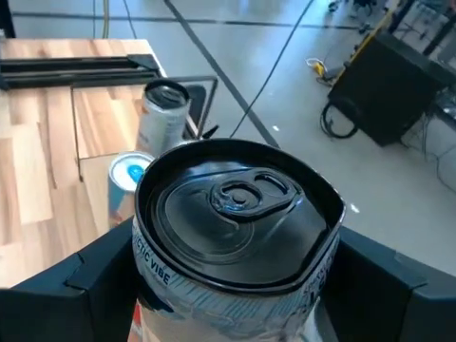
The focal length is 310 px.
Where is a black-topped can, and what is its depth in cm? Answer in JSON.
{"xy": [238, 210], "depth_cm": 8.4}
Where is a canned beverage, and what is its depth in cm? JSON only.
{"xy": [129, 164], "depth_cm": 32.1}
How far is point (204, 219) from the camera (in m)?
0.082
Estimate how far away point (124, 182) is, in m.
0.309
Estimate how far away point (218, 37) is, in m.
2.798
